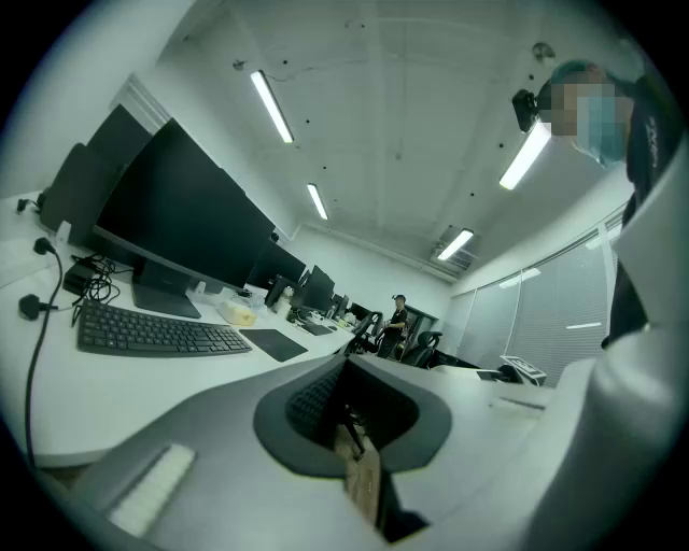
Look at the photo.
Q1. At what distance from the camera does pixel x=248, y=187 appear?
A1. 304.0 cm.

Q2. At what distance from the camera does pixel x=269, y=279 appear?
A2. 126.0 cm.

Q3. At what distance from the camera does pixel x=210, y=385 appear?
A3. 21.3 cm.

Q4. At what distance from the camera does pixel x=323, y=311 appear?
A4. 150.9 cm.

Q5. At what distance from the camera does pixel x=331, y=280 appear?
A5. 149.2 cm.

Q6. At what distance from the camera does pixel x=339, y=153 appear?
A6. 265.6 cm.

